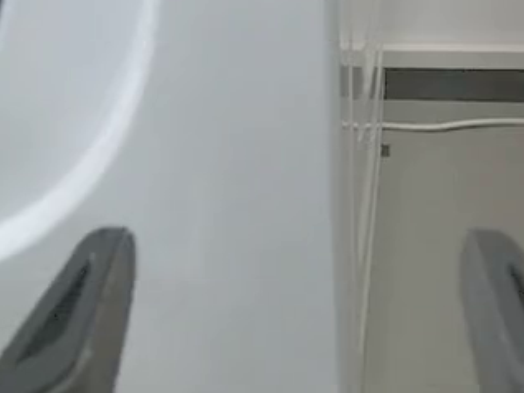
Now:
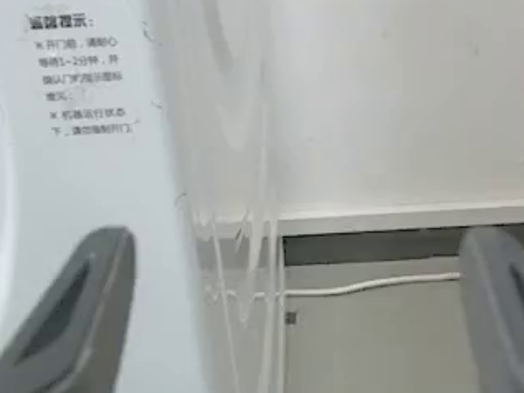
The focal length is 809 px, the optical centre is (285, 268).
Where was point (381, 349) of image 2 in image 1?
[474, 190]
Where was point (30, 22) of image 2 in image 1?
out of view
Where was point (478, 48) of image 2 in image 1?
out of view
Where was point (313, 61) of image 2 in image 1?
out of view
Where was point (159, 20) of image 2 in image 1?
out of view
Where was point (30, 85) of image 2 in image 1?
out of view
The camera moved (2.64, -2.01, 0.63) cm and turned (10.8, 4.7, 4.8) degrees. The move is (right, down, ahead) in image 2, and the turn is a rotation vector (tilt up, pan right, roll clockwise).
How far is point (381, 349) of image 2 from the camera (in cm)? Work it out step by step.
In image 1: (474, 190)
Lens distortion: small
Corrected for the turn = (474, 190) rotated by (-10.8, -4.7, -4.8) degrees = (404, 330)
Parallax in x = 404 - 381 = 23 px
Pixels from centre = 404 - 285 = 119 px
Depth = (focal length * move right - pixels from centre * move ahead) / parallax = (809 * 2.64 - 119 * 0.63) / 23 = (2135.76 - 74.97) / 23 = 2060.79 / 23 = 89.6 cm
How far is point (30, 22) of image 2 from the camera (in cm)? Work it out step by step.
In image 1: out of view, so can't triangulate
Depth: about 31.1 cm
